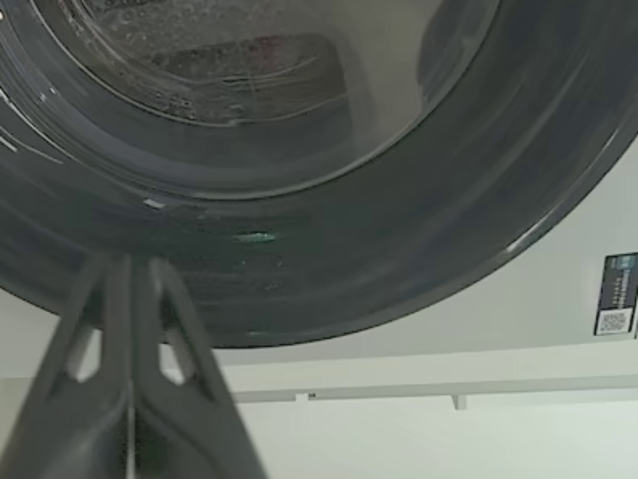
> I need to know if the surface at (212, 179) is closer than 0.7 m to the camera.
yes
> How far back from the lens is the surface at (441, 98)?
0.441 m
> Is the surface at (211, 53) in excess of 0.3 m from the lens?
yes
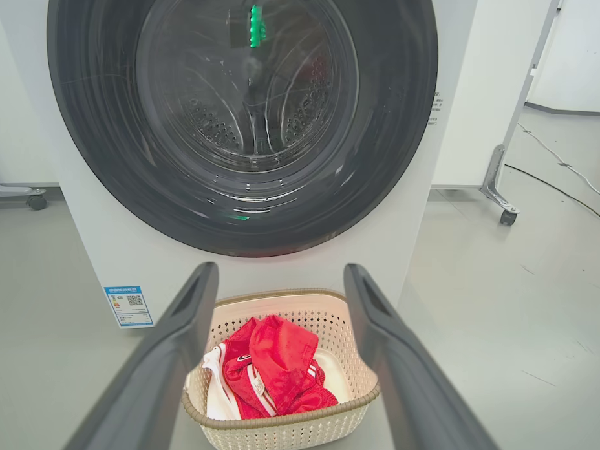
> I need to know if the surface at (489, 216) is closer than 2.7 m to the camera.
yes
> How far back from the lens is the steel drum at pixel (248, 116)?
0.477 m
> Is the surface at (442, 287) in excess of 1 m from the lens?
no
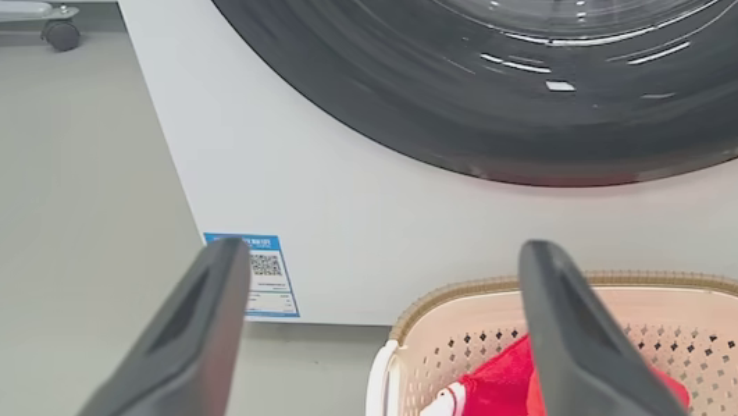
> I need to know if the surface at (61, 246) is closer than 1 m to the camera.
yes
> How far back from the lens is the surface at (310, 78)?
0.418 m
> Is the surface at (677, 120) in excess of 0.2 m from the lens?
yes
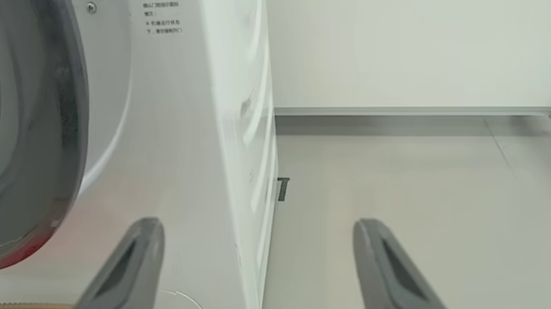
> I need to know if the surface at (516, 207) is closer than 2 m to the camera.
yes
> How far back from the lens is the surface at (249, 205)?
0.551 m
> Is the surface at (481, 5) in excess of 0.5 m from the lens?
yes
